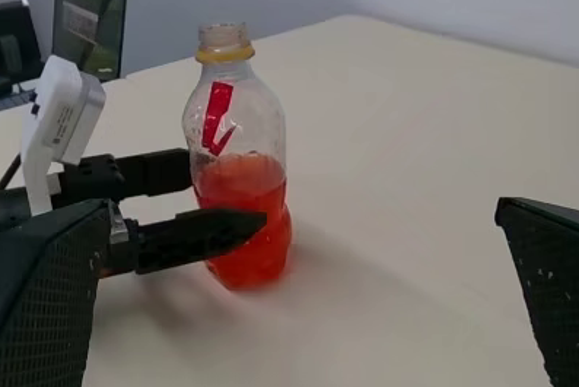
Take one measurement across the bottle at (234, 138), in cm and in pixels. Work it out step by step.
True span ≈ 15.5 cm
Edge pixels: (228, 24), (243, 290)
Apparent span = √((243 - 228)² + (290 - 24)²) = 266 px
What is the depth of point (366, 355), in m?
0.296
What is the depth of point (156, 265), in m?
0.303
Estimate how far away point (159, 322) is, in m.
0.323
